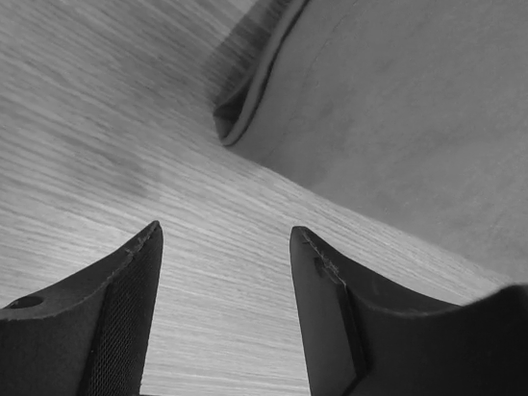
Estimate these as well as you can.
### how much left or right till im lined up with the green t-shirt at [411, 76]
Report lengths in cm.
7.6cm to the right

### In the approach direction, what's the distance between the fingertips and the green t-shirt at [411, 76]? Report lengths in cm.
5.2cm

